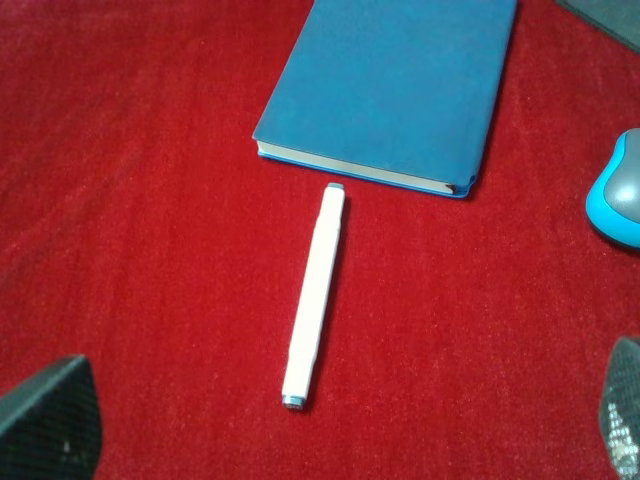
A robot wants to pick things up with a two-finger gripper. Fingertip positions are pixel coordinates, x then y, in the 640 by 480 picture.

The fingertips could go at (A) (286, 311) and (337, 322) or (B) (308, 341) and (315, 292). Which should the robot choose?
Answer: A

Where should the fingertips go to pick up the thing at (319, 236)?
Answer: [[288, 284], [347, 292]]

